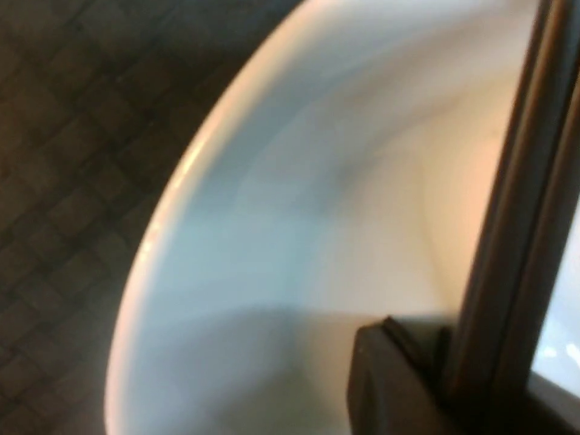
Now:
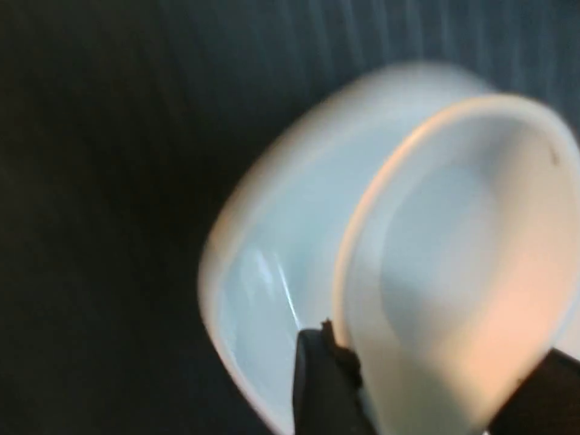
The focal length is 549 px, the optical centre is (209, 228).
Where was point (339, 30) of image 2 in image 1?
out of view
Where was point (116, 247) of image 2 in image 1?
[33, 393]
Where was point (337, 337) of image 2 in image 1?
on the gripper
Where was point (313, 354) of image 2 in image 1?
on the gripper
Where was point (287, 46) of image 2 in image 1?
out of view
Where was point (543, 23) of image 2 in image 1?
out of view
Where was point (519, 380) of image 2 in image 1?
on the gripper
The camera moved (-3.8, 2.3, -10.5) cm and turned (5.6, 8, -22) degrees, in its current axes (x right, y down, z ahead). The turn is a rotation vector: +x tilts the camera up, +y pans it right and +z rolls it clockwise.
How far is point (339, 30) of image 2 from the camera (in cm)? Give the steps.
Same point in image 1: out of view, so can't triangulate
Depth by eye ~ 19.7 cm
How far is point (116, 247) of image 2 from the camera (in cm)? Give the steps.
Same point in image 1: (33, 393)
Lens distortion: small
With the camera's turn undone = (33, 393) rotated by (-5.6, -8, 22) degrees = (-127, 363)
Shift in x = -127 - 116 = -243 px
Pixels from centre = -127 - 209 = -336 px
Depth = (focal length * move right - pixels from centre * move ahead) / shift = (549 * (-3.8) - (-336) * (-10.5)) / (-243) = (-2086.2 - 3528) / (-243) = -5614.2 / (-243) = 23.1 cm
